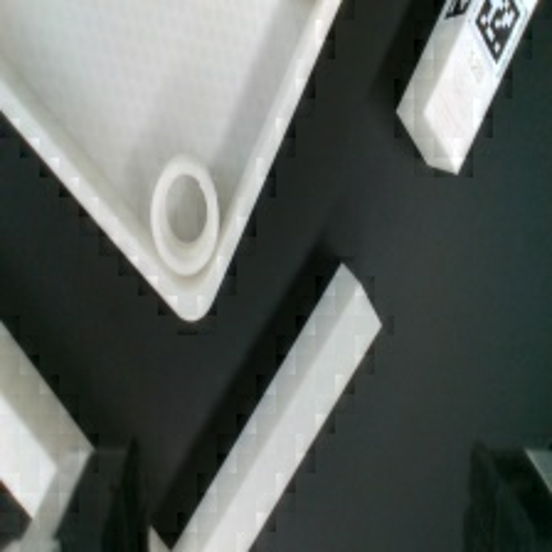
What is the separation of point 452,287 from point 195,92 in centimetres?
18.2

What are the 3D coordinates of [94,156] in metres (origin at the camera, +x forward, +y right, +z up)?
(0.209, -0.099, 0.035)

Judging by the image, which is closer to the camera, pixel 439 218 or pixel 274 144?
pixel 274 144

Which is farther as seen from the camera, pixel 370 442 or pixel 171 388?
pixel 370 442

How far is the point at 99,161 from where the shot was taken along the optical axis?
8.25 inches

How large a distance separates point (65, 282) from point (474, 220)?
10.01 inches

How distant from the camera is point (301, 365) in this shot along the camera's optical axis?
22.9 cm

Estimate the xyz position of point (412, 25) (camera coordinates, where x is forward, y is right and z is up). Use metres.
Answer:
(0.236, 0.080, 0.084)

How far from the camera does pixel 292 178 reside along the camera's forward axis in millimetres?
234

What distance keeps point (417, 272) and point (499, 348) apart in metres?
0.07

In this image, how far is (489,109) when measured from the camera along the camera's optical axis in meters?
0.25

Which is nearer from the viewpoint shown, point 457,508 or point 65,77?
point 65,77

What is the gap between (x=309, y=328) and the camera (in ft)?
0.78

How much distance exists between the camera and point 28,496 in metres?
0.20

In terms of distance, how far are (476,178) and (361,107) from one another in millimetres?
87

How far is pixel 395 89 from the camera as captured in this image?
24.0 centimetres

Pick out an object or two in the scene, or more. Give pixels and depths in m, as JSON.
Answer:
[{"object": "tagged leg", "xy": [469, 87], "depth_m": 0.216}]

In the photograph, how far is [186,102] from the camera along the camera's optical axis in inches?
8.43
